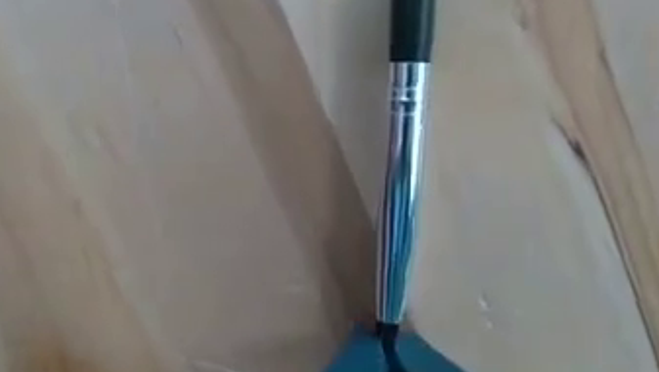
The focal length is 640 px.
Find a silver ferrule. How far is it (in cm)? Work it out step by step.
Location: (409, 73)
Endpoints: (390, 324), (411, 64)
Size in the image = sqrt((411 - 390)**2 + (324 - 64)**2) = 261 px
Actual size ~ 4.1 cm
Distance from the camera = focal length * actual size / size in the image = 640 * 4.1 / 261 = 10.1 cm
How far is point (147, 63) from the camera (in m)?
0.099
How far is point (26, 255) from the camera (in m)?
0.108
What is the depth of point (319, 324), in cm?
10.9
